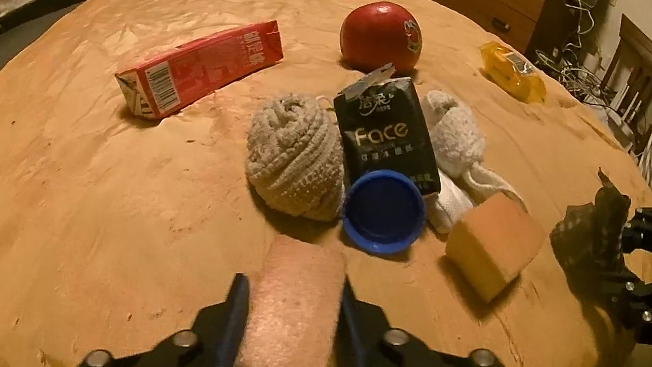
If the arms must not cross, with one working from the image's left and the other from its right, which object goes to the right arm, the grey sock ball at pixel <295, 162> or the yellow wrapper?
The yellow wrapper.
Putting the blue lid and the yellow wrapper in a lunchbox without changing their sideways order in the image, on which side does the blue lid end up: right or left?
Left.
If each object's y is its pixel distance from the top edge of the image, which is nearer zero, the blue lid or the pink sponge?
The blue lid.
